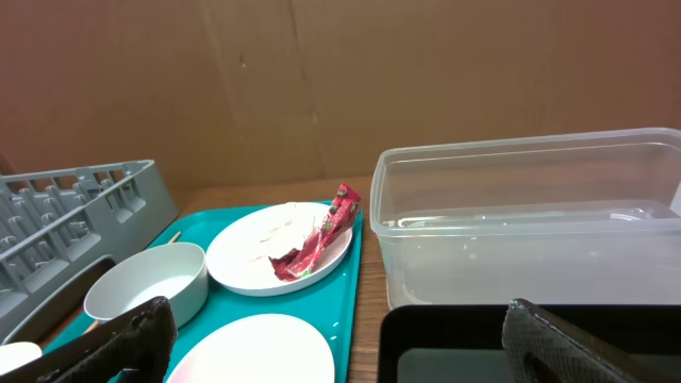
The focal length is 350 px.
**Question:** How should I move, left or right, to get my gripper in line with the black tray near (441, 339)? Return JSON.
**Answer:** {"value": "right"}

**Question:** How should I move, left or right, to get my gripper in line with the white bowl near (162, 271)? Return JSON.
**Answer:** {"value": "left"}

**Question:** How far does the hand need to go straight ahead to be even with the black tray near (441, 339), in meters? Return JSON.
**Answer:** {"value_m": 0.137}

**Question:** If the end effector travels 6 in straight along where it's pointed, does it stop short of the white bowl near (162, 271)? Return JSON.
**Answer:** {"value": true}

